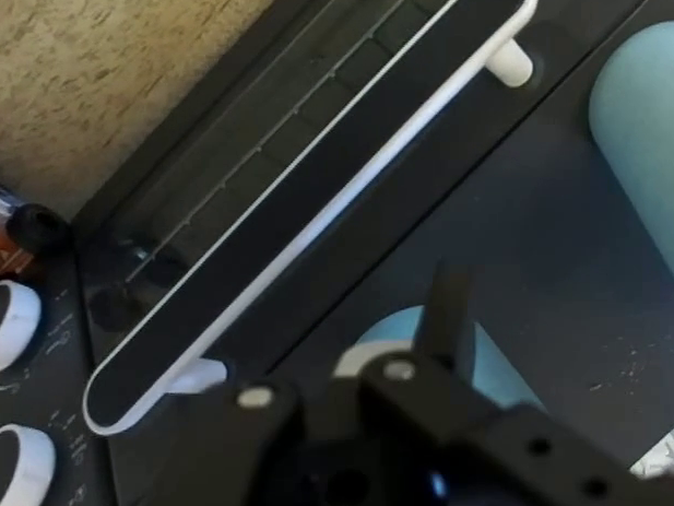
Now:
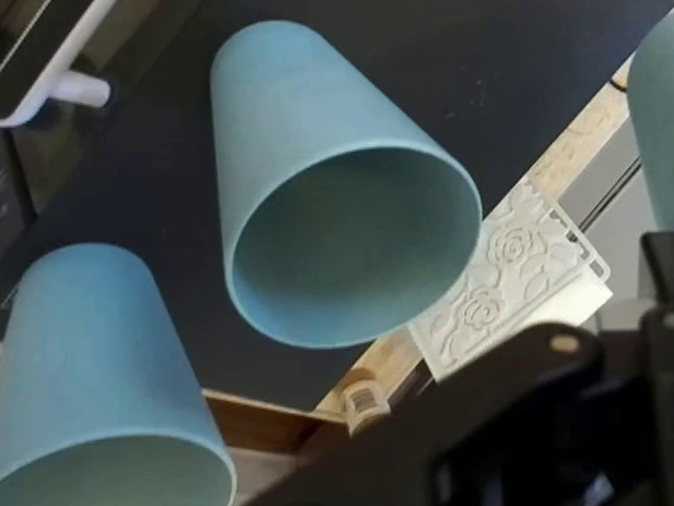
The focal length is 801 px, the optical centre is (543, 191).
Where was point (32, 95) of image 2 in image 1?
[143, 400]
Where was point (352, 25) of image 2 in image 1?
[512, 304]
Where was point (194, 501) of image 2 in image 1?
out of view
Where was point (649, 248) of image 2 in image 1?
on the gripper
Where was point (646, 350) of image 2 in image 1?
on the gripper
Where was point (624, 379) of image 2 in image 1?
on the gripper
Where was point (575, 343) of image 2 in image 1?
on the gripper
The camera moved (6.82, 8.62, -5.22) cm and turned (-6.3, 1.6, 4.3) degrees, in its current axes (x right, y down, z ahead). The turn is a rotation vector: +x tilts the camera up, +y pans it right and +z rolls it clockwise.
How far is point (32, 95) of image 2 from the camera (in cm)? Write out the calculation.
Match in image 1: (143, 400)
Lens distortion: small
Corrected for the turn = (143, 400) rotated by (6.3, -1.6, -4.3) degrees = (138, 340)
Disparity in y = 340 - 95 = 245 px
Pixels from centre = 340 - 191 = 149 px
Depth = (focal length · move down - pixels from centre · move ahead) / disparity = (801 · 8.62 - 149 · (-5.22)) / 245 = (6904.62 - (-777.78)) / 245 = 7682.4 / 245 = 31.4 cm
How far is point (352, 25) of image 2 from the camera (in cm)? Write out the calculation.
Match in image 1: (512, 304)
Lens distortion: small
Corrected for the turn = (512, 304) rotated by (6.3, -1.6, -4.3) degrees = (495, 218)
Disparity in y = 218 - 25 = 193 px
Pixels from centre = 218 - 191 = 27 px
Depth = (focal length · move down - pixels from centre · move ahead) / disparity = (801 · 8.62 - 27 · (-5.22)) / 193 = (6904.62 - (-140.94)) / 193 = 7045.56 / 193 = 36.5 cm
